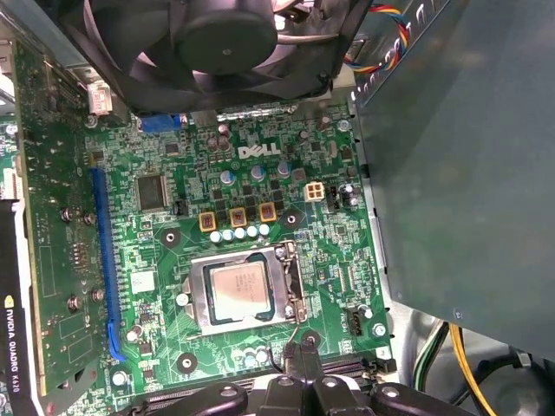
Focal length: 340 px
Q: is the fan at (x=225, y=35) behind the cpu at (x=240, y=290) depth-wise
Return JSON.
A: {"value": false}
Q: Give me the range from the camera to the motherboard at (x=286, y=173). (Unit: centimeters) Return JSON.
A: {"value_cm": 21.2}
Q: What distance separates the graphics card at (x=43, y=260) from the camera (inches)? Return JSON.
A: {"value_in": 5.5}
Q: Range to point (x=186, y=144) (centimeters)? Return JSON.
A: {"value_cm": 21.7}
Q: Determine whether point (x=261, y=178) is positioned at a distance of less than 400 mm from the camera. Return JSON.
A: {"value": true}
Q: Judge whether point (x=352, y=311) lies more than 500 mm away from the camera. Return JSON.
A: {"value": false}
